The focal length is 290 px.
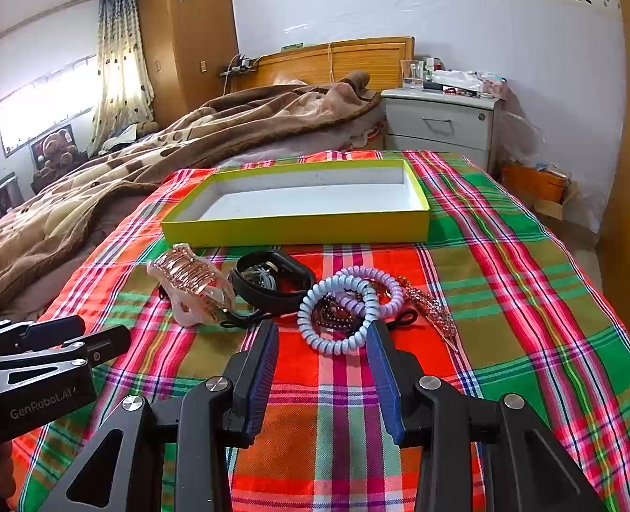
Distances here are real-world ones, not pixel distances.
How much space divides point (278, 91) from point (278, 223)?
140.1cm

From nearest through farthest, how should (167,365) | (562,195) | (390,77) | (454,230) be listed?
1. (167,365)
2. (454,230)
3. (562,195)
4. (390,77)

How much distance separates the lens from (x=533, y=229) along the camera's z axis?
253 millimetres

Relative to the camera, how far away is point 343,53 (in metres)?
1.26

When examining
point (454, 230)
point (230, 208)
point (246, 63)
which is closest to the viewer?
point (454, 230)

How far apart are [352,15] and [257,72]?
0.80 meters

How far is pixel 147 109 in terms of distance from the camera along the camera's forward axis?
206.4cm

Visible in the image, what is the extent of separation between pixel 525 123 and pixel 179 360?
1334 millimetres

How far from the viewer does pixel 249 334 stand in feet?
0.63

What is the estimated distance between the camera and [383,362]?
89 mm

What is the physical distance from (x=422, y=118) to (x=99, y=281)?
38.97 inches

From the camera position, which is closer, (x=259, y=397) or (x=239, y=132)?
(x=259, y=397)

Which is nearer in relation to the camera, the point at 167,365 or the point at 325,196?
the point at 167,365

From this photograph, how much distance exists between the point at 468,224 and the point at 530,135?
3.258ft

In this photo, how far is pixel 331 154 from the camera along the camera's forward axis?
1.555ft

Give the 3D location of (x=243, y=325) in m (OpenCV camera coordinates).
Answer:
(-0.051, 0.049, 0.198)

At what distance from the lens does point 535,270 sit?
20.7cm

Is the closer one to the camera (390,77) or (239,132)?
(239,132)

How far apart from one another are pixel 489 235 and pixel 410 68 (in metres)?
0.90

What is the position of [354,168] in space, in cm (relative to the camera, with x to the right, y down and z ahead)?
(5.2, -11.7, 37.5)

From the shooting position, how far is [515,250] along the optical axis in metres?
0.23

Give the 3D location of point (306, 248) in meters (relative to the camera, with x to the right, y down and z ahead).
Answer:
(-0.008, -0.007, 0.273)

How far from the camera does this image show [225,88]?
1.89 metres
